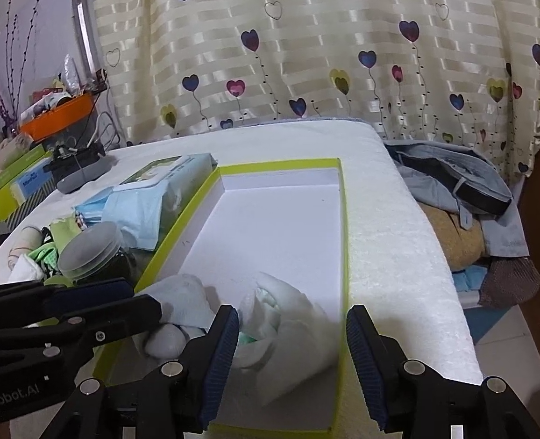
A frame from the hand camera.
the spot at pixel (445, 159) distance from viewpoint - 0.582 m.
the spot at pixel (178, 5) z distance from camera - 0.573 m.
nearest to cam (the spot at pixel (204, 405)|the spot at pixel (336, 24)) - The spot at pixel (204, 405).
